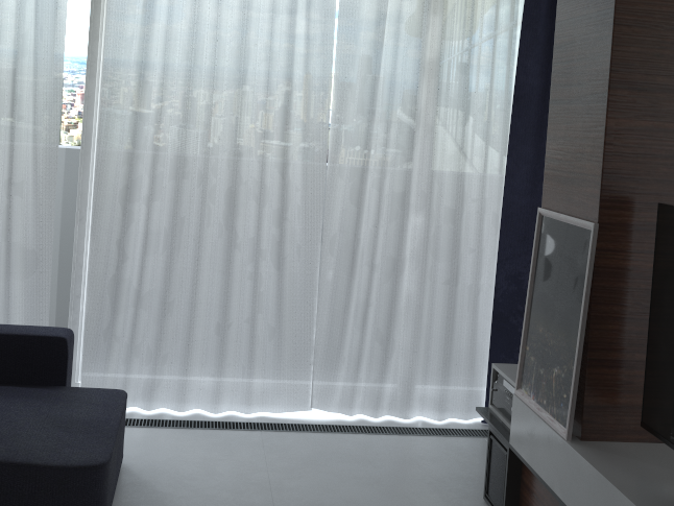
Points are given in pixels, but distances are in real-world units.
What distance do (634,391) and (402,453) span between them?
4.82 ft

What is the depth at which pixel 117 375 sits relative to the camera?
14.9ft

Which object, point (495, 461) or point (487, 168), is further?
point (487, 168)

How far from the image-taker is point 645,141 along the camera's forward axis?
296 centimetres

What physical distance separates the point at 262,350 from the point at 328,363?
33 centimetres

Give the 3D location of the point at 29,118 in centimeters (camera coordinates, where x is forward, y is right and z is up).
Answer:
(435, -147, 64)

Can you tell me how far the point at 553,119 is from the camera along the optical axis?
3367 millimetres

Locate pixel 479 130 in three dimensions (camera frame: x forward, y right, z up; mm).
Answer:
(4623, 719, 615)

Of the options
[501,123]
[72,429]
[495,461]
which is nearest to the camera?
[72,429]

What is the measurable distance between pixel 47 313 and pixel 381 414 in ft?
5.61

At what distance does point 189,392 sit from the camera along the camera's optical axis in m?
4.58

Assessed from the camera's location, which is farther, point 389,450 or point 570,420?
point 389,450

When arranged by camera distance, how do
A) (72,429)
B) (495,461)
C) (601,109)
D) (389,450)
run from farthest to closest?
1. (389,450)
2. (495,461)
3. (72,429)
4. (601,109)

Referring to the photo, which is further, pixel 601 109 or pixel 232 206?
pixel 232 206

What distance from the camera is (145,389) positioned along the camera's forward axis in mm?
4556

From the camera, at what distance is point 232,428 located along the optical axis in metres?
4.44

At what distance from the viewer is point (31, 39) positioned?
4297 mm

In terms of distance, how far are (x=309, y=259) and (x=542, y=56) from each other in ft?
5.10

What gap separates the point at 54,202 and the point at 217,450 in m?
1.39

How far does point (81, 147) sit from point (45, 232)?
44cm

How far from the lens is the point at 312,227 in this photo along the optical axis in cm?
456

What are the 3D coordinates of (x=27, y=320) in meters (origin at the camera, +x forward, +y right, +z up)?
(4.49, -1.49, -0.32)

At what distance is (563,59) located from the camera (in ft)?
10.8
